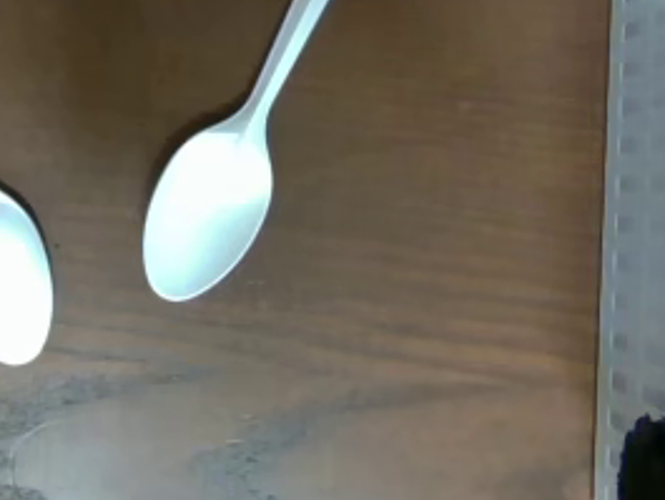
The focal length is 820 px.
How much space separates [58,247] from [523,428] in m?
0.18

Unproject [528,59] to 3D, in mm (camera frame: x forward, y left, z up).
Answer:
(303, -70, 70)

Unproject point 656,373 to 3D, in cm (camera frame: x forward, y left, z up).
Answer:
(27.6, -10.1, -3.8)

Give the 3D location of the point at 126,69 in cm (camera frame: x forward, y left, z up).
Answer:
(27.2, 7.2, 6.2)

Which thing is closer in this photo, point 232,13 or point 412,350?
point 232,13

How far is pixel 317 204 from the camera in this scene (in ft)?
0.95

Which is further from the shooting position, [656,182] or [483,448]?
[483,448]

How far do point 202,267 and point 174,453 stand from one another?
65mm

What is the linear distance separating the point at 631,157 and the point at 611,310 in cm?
5.5

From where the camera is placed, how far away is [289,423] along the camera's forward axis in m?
0.29

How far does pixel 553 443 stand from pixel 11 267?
7.98 inches

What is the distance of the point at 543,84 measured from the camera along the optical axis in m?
0.30

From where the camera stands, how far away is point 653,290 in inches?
10.97

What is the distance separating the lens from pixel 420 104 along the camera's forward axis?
11.63 inches

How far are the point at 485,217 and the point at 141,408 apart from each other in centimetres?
13.9

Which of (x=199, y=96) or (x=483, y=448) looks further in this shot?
(x=483, y=448)

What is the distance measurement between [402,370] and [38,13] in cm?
17.9

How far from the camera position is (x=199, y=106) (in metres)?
0.28

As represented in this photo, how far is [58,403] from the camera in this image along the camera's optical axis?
27.5 centimetres

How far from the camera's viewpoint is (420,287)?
29.9 centimetres

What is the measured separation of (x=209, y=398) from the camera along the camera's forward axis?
286 millimetres
